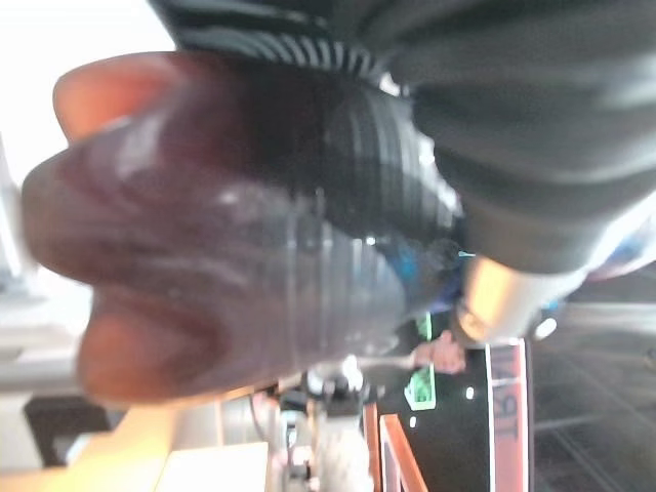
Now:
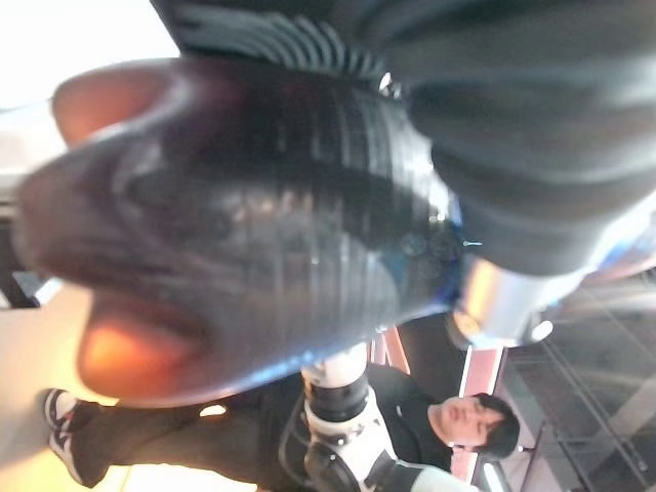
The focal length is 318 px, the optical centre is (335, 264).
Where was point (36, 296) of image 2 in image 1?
[63, 457]
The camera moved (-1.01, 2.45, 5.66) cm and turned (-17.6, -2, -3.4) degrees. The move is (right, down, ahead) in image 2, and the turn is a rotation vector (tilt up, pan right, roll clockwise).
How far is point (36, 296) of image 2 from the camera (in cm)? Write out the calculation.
In image 1: (63, 457)
Lens distortion: small
Without the rotation = (63, 457) rotated by (17.6, 2, 3.4) degrees = (104, 325)
Shift in x = 104 - 36 = 68 px
Pixels from centre = 104 - 335 = -231 px
Depth = (focal length * move right - pixels from centre * move ahead) / shift = (318 * (-1.01) - (-231) * 5.66) / 68 = (-321.18 - (-1307.46)) / 68 = 986.28 / 68 = 14.5 cm
